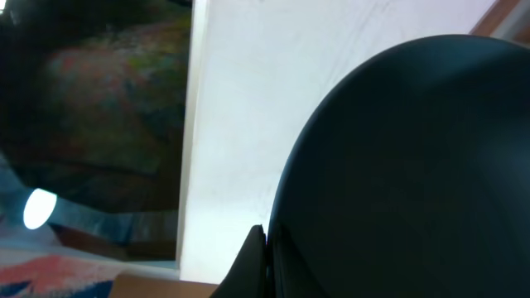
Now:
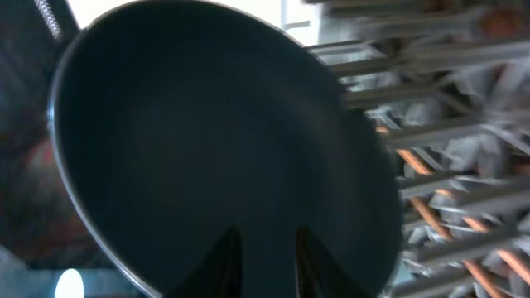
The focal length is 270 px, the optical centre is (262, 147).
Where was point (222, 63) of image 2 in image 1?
out of view
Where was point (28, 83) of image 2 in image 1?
out of view
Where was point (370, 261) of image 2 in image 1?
moved
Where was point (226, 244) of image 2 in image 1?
on the gripper
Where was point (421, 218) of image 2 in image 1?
out of view
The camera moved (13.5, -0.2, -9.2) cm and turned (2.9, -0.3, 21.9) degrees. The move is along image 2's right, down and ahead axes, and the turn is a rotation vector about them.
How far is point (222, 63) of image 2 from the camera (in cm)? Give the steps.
Same point in image 1: out of view, so can't triangulate
Depth ≈ 16.9 cm
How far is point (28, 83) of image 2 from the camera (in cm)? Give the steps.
Same point in image 1: out of view, so can't triangulate
Depth ≈ 148.3 cm
